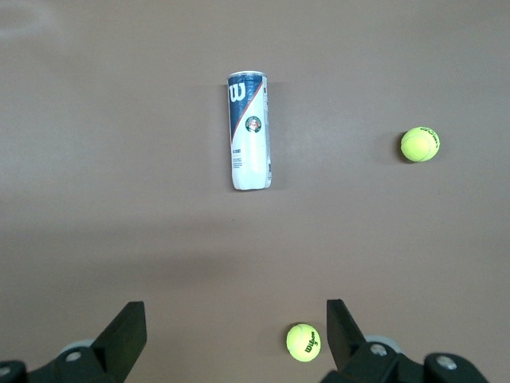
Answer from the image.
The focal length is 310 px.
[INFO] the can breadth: 3 in
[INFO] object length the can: 8 in
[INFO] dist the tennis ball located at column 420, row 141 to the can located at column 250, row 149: 12 in
